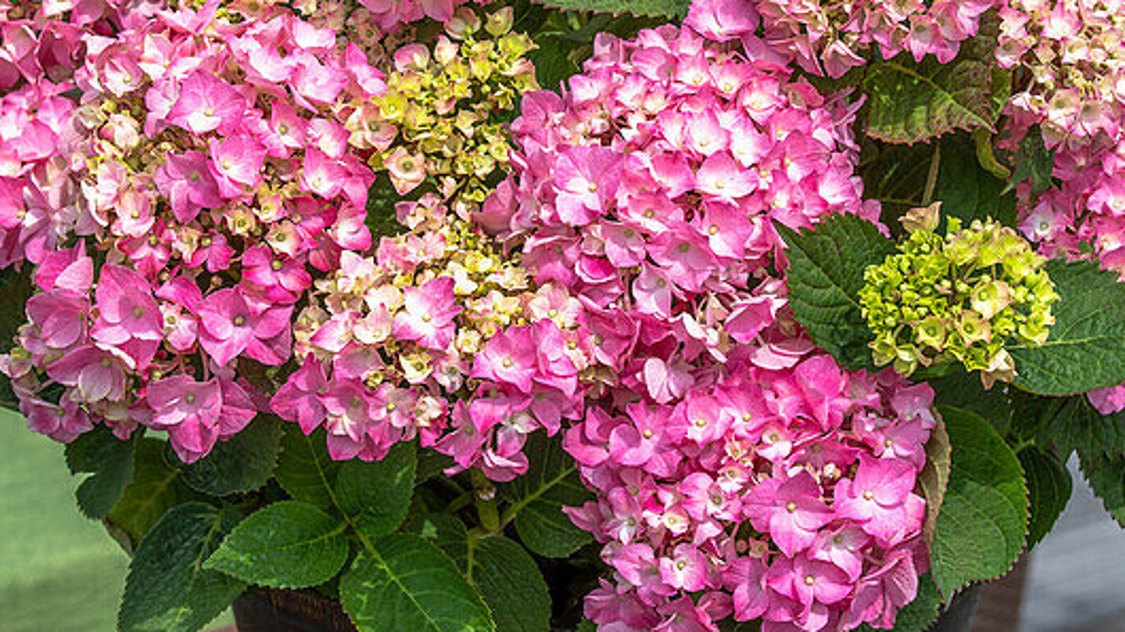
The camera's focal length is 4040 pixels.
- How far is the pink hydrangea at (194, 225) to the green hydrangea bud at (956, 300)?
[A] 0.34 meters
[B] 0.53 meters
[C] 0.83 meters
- A
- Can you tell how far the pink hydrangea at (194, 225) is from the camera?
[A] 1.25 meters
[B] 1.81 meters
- B
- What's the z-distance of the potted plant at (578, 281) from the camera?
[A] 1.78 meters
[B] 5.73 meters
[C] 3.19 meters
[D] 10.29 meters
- A
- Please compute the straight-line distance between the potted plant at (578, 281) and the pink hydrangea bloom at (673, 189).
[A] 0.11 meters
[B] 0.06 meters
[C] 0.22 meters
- B
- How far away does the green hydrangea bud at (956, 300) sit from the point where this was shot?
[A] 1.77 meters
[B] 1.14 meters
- A
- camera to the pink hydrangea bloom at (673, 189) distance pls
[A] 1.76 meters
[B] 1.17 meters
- A
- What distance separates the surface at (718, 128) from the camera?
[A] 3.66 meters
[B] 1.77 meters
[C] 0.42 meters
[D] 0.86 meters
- B
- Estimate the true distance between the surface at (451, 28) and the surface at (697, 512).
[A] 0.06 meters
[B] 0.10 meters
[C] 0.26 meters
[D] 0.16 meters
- C
